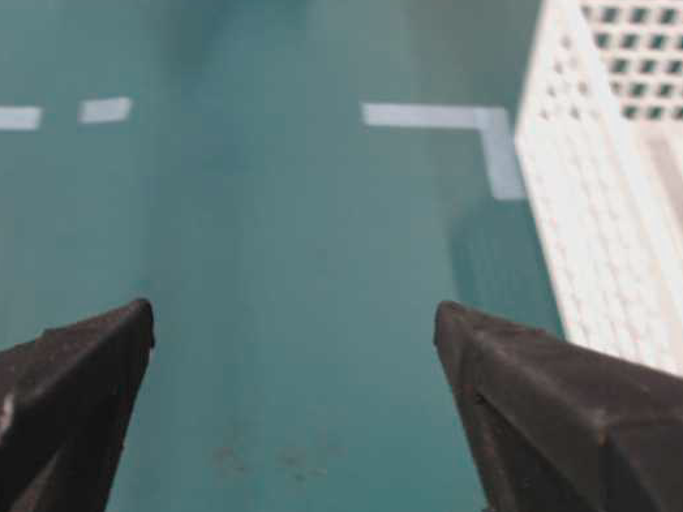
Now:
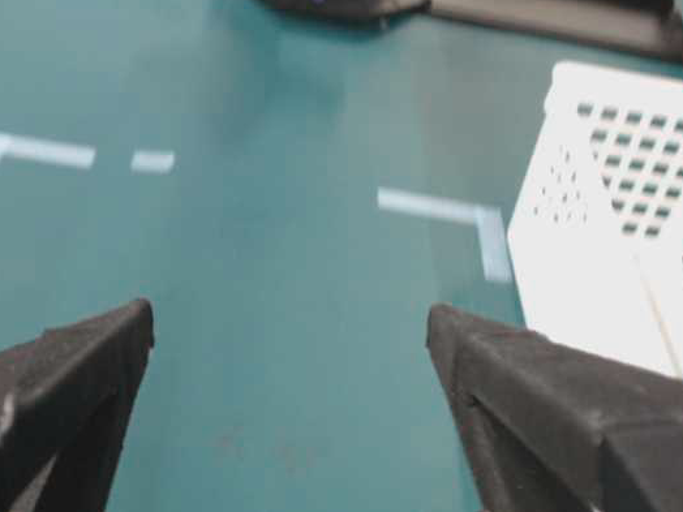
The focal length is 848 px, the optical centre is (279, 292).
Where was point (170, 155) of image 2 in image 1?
[125, 101]
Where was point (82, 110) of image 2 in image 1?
[21, 59]
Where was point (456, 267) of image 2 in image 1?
[460, 188]
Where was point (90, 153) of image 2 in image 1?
[36, 112]
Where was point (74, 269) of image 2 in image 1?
[34, 258]
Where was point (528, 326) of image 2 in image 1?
[546, 248]
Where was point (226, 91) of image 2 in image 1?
[180, 9]
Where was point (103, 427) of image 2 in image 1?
on the gripper
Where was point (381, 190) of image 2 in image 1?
[367, 106]
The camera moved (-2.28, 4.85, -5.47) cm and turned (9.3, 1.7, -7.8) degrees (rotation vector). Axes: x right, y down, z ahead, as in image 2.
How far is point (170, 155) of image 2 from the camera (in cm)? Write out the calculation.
Match in image 1: (125, 101)
Lens distortion: small
With the camera's turn undone = (125, 101) rotated by (-9.3, -1.7, 7.8) degrees = (121, 220)
Disparity in y = 220 − 155 = 65 px
Pixels from centre = 220 − 292 = -72 px
Depth = (focal length × move down − pixels from centre × move ahead) / disparity = (848 × 4.85 − (-72) × (-5.47)) / 65 = (4112.8 − 393.84) / 65 = 3718.96 / 65 = 57.2 cm
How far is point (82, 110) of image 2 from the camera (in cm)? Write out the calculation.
Match in image 1: (21, 59)
Lens distortion: small
With the camera's turn undone = (21, 59) rotated by (-9.3, -1.7, 7.8) degrees = (27, 167)
Disparity in y = 167 − 110 = 57 px
Pixels from centre = 167 − 292 = -125 px
Depth = (focal length × move down − pixels from centre × move ahead) / disparity = (848 × 4.85 − (-125) × (-5.47)) / 57 = (4112.8 − 683.75) / 57 = 3429.05 / 57 = 60.2 cm
